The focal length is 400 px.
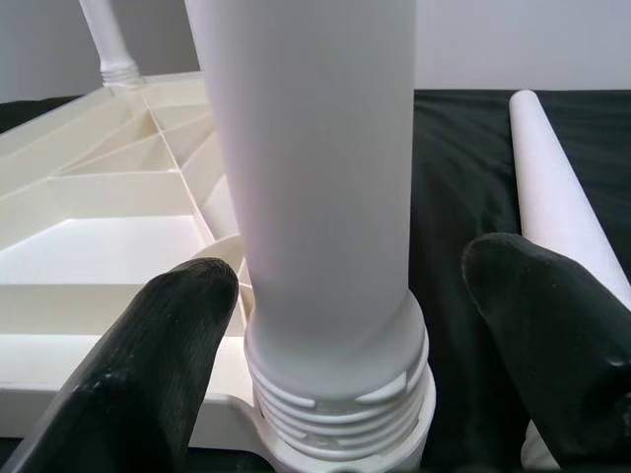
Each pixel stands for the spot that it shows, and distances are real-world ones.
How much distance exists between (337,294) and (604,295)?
47mm

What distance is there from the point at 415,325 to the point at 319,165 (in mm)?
55

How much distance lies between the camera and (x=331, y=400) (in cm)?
9.1

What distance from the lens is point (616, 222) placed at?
23.8 cm

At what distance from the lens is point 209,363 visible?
8.1cm

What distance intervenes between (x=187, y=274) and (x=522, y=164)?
0.255 metres

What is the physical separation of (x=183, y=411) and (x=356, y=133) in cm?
5.4

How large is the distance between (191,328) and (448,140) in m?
0.349

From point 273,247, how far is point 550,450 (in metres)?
0.062

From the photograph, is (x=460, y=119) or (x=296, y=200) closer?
(x=296, y=200)

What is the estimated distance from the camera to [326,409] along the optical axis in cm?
9.1

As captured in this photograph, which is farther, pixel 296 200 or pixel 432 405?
pixel 432 405

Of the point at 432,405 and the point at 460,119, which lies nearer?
the point at 432,405

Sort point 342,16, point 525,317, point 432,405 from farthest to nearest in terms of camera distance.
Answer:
point 432,405 > point 525,317 > point 342,16

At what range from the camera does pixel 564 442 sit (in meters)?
0.066

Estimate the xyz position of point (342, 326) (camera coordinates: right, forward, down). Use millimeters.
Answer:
(6, 86, 21)

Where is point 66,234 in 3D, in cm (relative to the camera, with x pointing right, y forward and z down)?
(-15.5, 24.5, 0.2)

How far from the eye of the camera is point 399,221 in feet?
0.251

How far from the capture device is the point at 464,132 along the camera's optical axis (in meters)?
0.385

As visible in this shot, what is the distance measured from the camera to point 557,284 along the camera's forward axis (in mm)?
70

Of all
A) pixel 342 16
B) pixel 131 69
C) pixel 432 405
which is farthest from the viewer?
pixel 131 69

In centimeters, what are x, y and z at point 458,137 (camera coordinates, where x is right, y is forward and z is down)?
(13.5, 37.4, -8.9)

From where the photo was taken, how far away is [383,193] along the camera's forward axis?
0.067m
